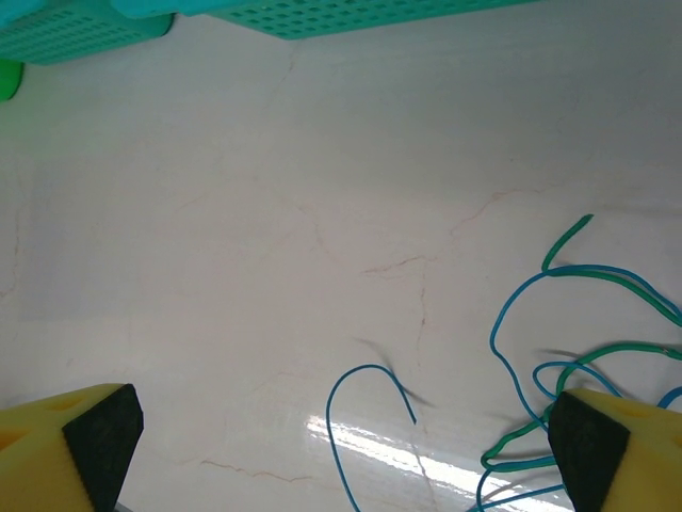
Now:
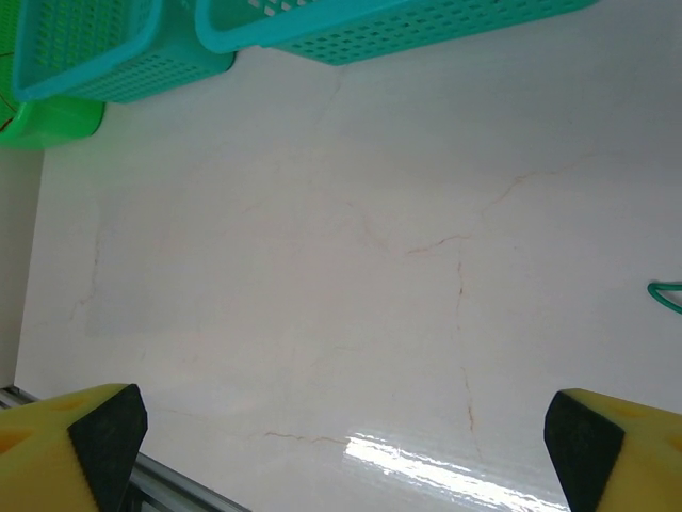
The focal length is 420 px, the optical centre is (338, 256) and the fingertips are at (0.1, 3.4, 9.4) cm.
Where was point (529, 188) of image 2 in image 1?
[507, 207]
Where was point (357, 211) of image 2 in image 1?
[309, 217]
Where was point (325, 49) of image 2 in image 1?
[273, 20]
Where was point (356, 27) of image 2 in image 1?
out of view
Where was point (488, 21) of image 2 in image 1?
[469, 1]
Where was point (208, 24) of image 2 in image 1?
out of view
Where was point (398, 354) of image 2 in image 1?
[349, 386]
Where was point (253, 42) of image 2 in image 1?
[175, 7]
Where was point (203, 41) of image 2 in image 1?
[111, 2]
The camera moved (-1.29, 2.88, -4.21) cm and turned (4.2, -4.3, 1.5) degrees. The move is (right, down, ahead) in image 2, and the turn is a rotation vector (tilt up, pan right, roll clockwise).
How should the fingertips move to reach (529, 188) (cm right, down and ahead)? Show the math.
In image 1: (507, 207)
Lens distortion: small
Without the rotation = (507, 207) rotated by (-4.2, 4.3, -1.5) degrees = (543, 232)
Disparity in y = 232 - 188 = 44 px
Pixels from centre = 232 - 256 = -24 px
Depth = (focal length * move down - pixels from centre * move ahead) / disparity = (420 * 2.88 - (-24) * (-4.21)) / 44 = (1209.6 - 101.04) / 44 = 1108.56 / 44 = 25.2 cm
Right of the camera = (x - centre x) * depth / focal length = (529 - 338) * 25.2 / 420 = 11.5 cm
Down from the camera = (y - centre y) * depth / focal length = (188 - 256) * 25.2 / 420 = -4.1 cm
Offset = (right, down, depth) - fingertips = (11.5, -4.1, 25.2) - (0.1, 3.4, 9.4) = (11.4, -7.5, 15.8) cm
Between the fingers? no
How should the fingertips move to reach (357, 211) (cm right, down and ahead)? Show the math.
In image 1: (309, 217)
Lens distortion: small
Without the rotation = (309, 217) rotated by (-4.2, 4.3, -1.5) degrees = (340, 248)
Disparity in y = 248 - 211 = 37 px
Pixels from centre = 248 - 256 = -8 px
Depth = (focal length * move down - pixels from centre * move ahead) / disparity = (420 * 2.88 - (-8) * (-4.21)) / 37 = (1209.6 - 33.68) / 37 = 1175.92 / 37 = 31.8 cm
Right of the camera = (x - centre x) * depth / focal length = (357 - 338) * 31.8 / 420 = 1.4 cm
Down from the camera = (y - centre y) * depth / focal length = (211 - 256) * 31.8 / 420 = -3.4 cm
Offset = (right, down, depth) - fingertips = (1.4, -3.4, 31.8) - (0.1, 3.4, 9.4) = (1.3, -6.8, 22.4) cm
Between the fingers? no
